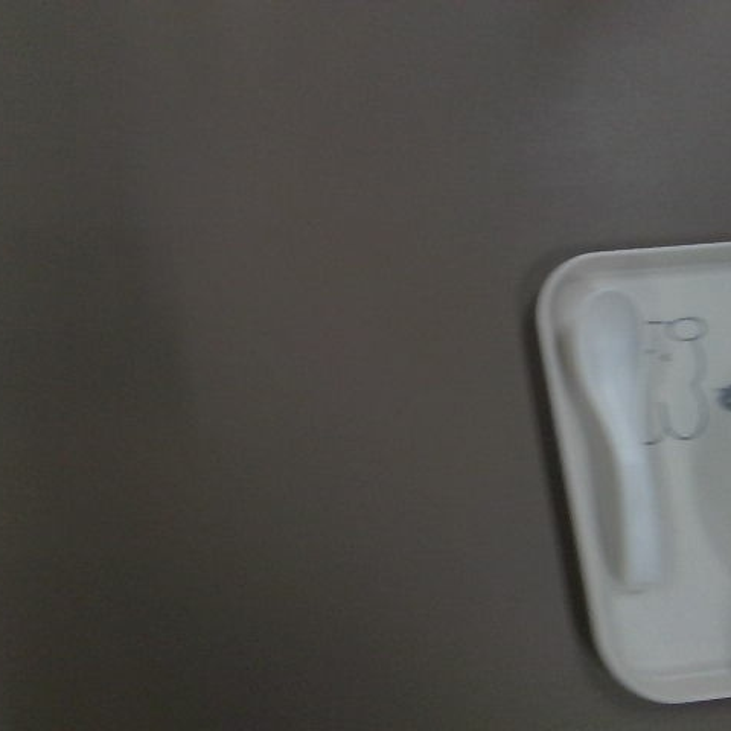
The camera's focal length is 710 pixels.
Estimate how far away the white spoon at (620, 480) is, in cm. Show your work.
Real size ≈ 14.5 cm
Opposite edges: (603, 292), (631, 589)
Size in the image = √((631 - 603)² + (589 - 292)²) = 298 px
Distance from the camera = focal length · real size / size in the image = 710 · 14.5 / 298 = 34.5 cm
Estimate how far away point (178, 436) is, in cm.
32.8
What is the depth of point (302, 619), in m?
0.324
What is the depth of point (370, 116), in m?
0.353
